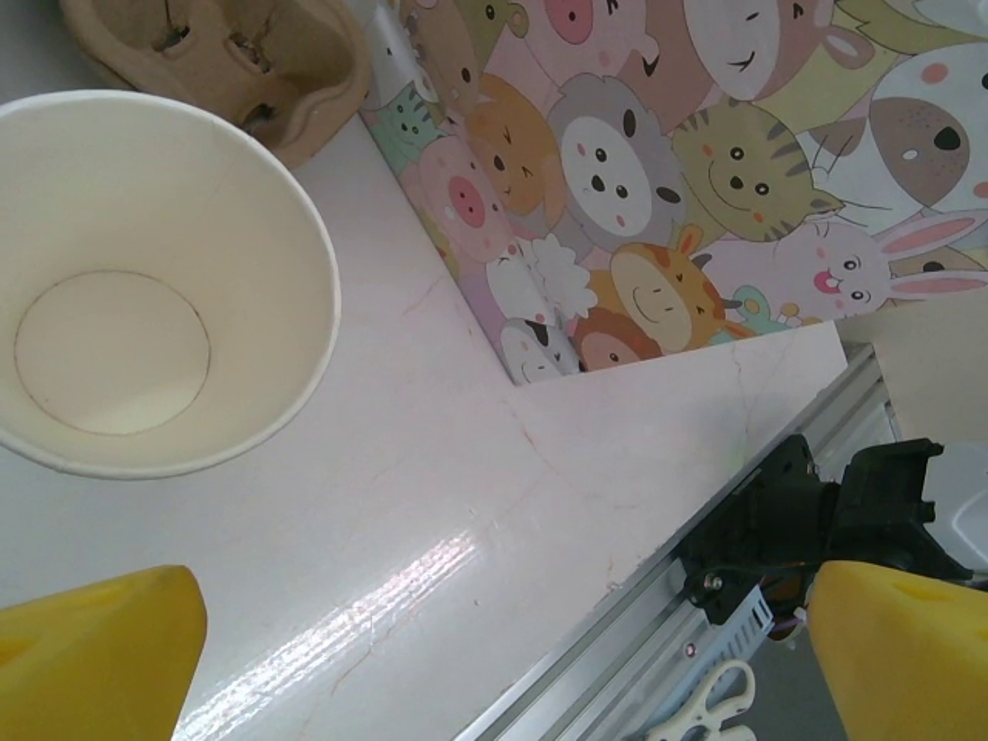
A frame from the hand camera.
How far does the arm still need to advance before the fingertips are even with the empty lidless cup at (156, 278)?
15.0 centimetres
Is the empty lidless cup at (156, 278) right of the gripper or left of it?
left
